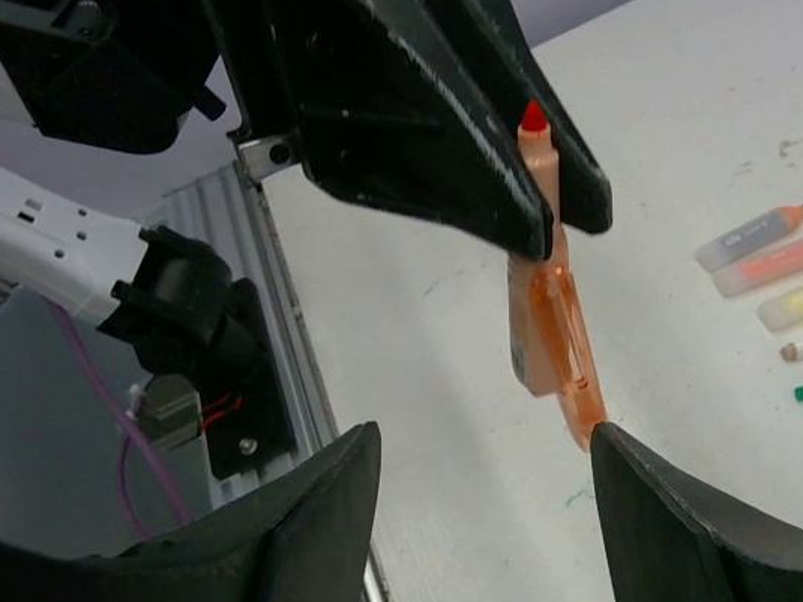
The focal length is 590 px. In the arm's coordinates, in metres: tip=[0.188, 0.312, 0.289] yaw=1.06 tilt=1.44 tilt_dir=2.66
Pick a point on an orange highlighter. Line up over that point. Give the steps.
Orange highlighter: at (553, 361)
Going straight down, the gripper lands at: (579, 586)
Offset right in the image ≈ 0.019 m (as if seen from straight overhead; perspective puts the point's pixel left of the landing spot)
Offset up in the image ≈ 0.009 m
Image right, in the arm's axes = (cos(yaw), sin(yaw)) = (cos(1.06), sin(1.06)) = (0.489, 0.872)
Image up, in the arm's axes = (-sin(yaw), cos(yaw)) = (-0.872, 0.489)
Move = offset right * image right + offset up * image up = 0.019 * (0.489, 0.872) + 0.009 * (-0.872, 0.489) = (0.001, 0.021) m
Target = tip + move = (0.188, 0.312) + (0.001, 0.021) = (0.189, 0.333) m
Distance to move = sqrt(0.001^2 + 0.021^2) = 0.021 m
Lined up already (within 0.02 m)? 0.021 >= 0.02, so no
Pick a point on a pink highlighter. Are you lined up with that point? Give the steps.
Pink highlighter: at (799, 255)
Going straight down, the gripper lands at: (579, 586)
Offset right in the image ≈ 0.190 m
Offset up in the image ≈ 0.228 m
Image right, in the arm's axes = (cos(yaw), sin(yaw)) = (cos(1.06), sin(1.06)) = (0.489, 0.872)
Image up, in the arm's axes = (-sin(yaw), cos(yaw)) = (-0.872, 0.489)
Move = offset right * image right + offset up * image up = 0.190 * (0.489, 0.872) + 0.228 * (-0.872, 0.489) = (-0.106, 0.277) m
Target = tip + move = (0.188, 0.312) + (-0.106, 0.277) = (0.082, 0.589) m
Distance to move = sqrt((-0.106)^2 + 0.277^2) = 0.297 m
Lined up (within 0.02 m)? 0.297 >= 0.02, so no
